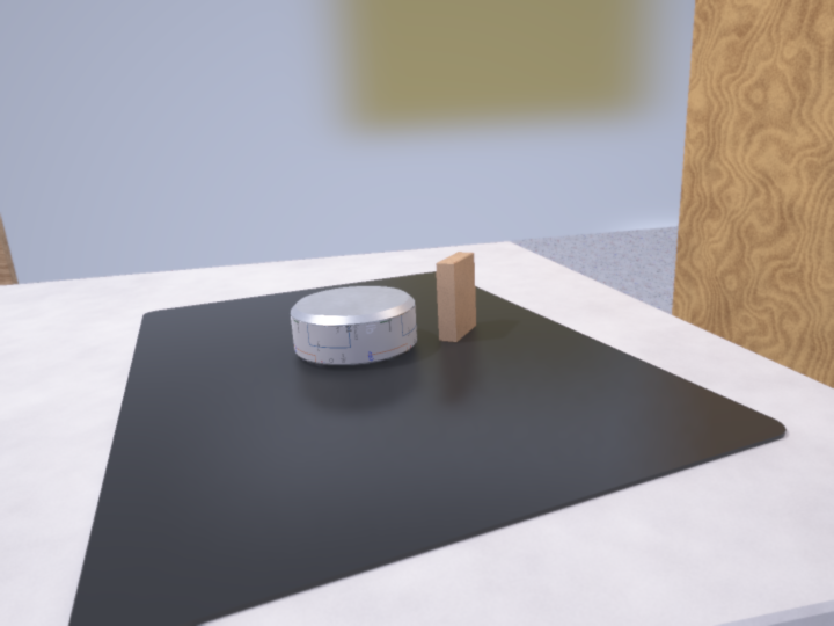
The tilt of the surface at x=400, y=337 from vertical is 0°.
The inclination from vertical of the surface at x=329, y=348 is 0°.
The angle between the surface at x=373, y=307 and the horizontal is 1°.
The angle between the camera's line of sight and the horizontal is 17°.
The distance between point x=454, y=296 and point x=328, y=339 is 92 mm.
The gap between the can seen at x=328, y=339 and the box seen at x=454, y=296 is 16 mm.
